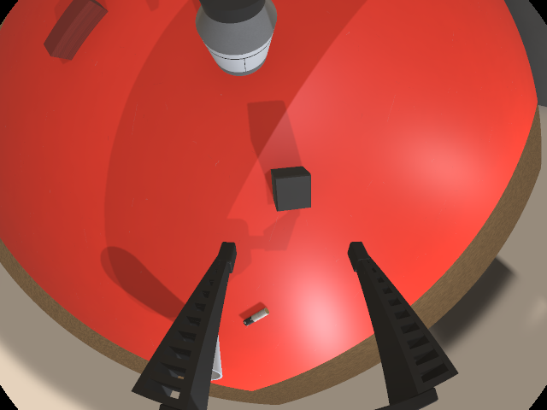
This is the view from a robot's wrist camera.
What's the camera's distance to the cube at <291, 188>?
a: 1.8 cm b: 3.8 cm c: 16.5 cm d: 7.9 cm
c

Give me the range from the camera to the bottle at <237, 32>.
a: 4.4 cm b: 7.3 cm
b

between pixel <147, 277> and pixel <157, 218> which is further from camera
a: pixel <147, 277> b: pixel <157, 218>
a

